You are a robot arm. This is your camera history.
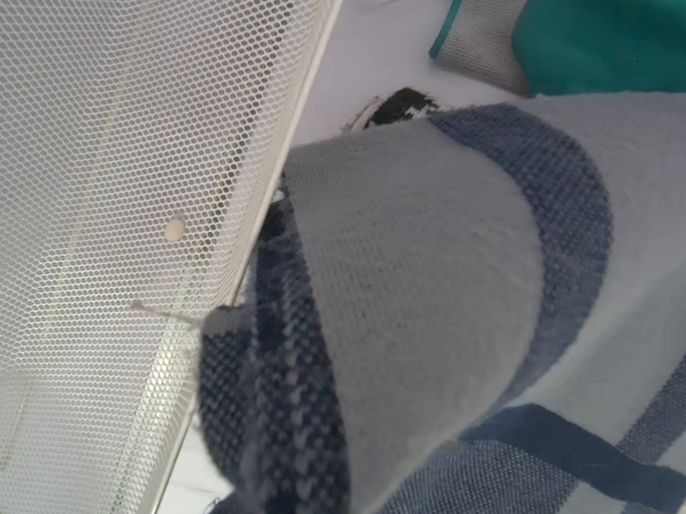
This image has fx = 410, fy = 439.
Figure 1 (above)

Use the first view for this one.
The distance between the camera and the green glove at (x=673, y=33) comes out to 23.3 centimetres.
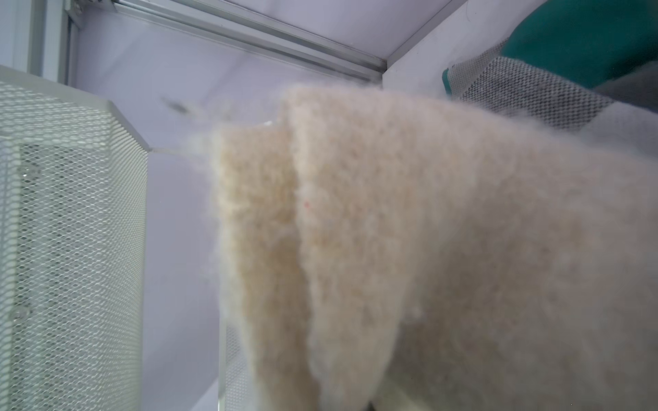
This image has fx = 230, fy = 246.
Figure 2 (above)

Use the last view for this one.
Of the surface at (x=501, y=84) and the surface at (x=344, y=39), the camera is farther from the surface at (x=344, y=39).
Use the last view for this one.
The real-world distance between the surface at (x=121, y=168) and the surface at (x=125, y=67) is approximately 17.7 centimetres.
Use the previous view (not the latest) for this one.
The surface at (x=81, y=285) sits 19.0 centimetres from the camera.
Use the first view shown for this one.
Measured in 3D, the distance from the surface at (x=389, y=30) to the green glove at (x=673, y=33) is 15.8 centimetres.
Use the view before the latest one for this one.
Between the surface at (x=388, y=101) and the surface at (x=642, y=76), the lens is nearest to the surface at (x=642, y=76).
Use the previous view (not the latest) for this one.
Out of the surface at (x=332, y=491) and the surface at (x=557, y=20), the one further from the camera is the surface at (x=557, y=20).
